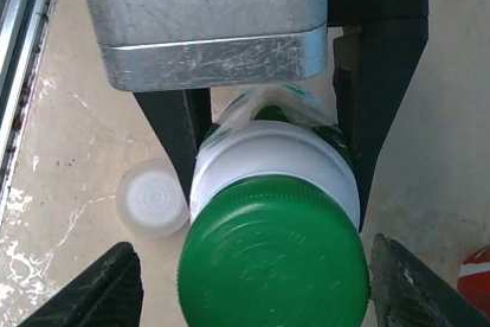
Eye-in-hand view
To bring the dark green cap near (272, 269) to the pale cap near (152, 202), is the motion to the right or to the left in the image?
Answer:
left
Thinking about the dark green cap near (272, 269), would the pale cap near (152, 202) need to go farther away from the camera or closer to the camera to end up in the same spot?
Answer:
closer
